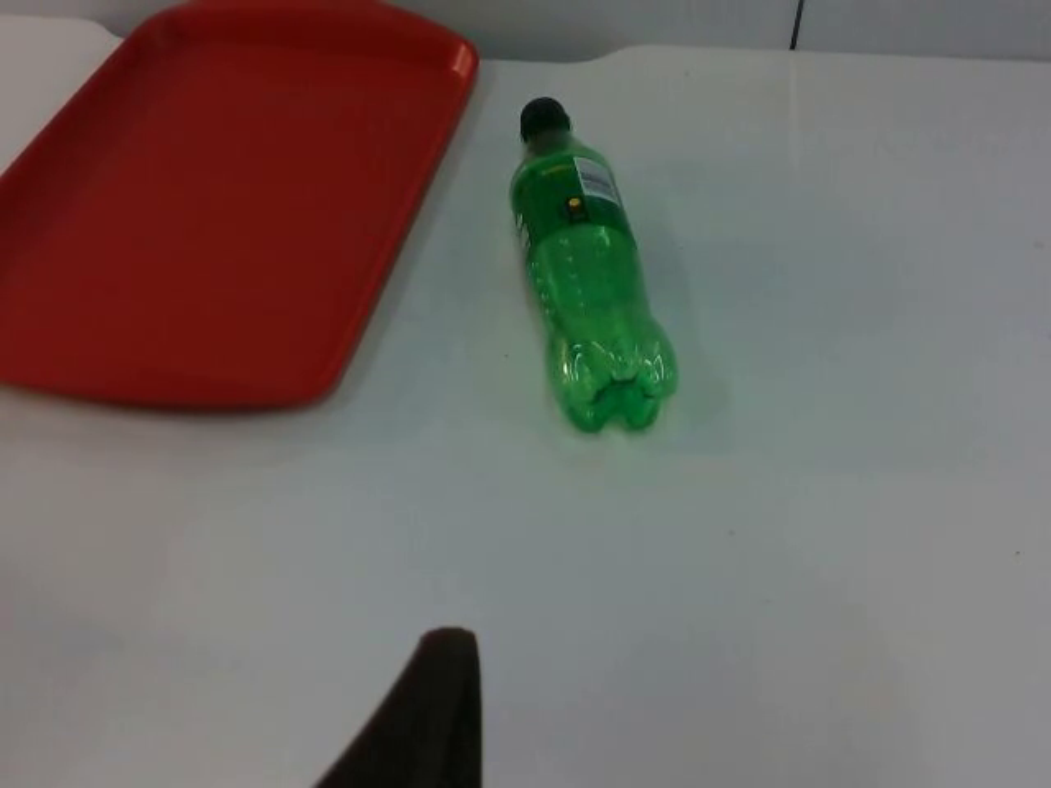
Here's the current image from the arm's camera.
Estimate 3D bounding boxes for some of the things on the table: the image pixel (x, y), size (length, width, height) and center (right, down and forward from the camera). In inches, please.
green plastic bottle: [608, 358], [9.1, 2.2, 2.3], [0.9, -3.1, 21.3] in

